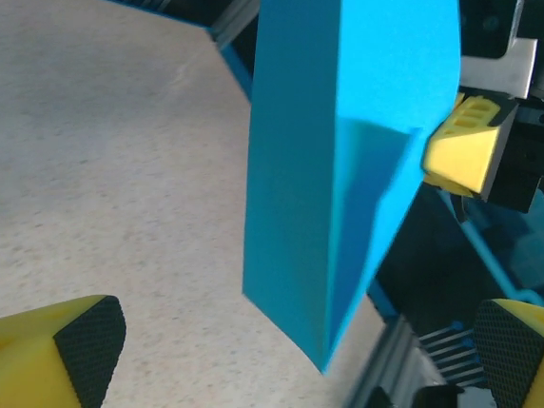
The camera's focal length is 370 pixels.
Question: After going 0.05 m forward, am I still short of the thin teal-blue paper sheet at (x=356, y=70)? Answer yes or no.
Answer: Yes

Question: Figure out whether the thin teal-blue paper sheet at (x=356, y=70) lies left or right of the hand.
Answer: Right

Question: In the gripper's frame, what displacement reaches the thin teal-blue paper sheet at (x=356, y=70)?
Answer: 0.021 m to the right, then 0.046 m up, then 0.076 m forward

